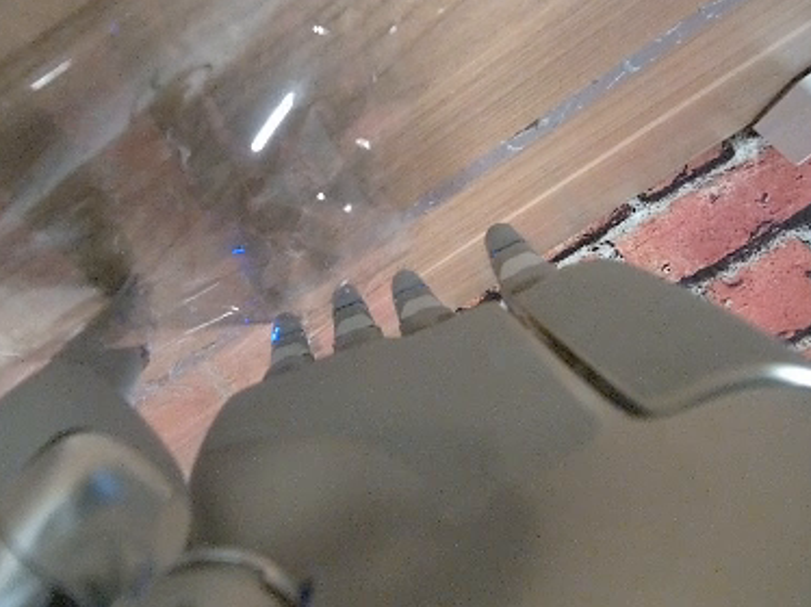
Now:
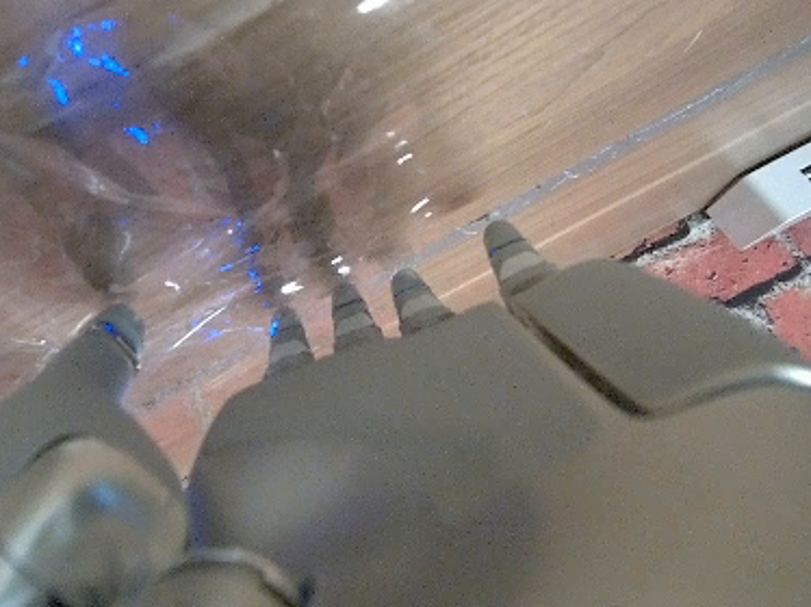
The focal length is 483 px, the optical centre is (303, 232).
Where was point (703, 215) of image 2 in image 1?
[750, 133]
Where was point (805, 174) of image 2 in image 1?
out of view
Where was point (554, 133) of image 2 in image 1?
[618, 1]
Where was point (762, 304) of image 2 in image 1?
out of view
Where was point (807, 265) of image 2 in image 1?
out of view
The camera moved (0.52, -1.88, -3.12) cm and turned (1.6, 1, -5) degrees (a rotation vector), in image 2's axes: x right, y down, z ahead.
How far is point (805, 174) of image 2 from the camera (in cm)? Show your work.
Match in image 1: out of view, so can't triangulate
Estimated depth ≈ 37.5 cm
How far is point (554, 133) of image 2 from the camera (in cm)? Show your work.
Match in image 1: (618, 1)
Lens distortion: small, but non-square pixels can throw off triangulation
Estimated depth ≈ 18.8 cm
